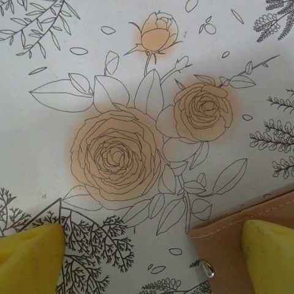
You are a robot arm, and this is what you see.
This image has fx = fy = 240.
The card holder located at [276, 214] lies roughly 4.9cm from the fingertips.
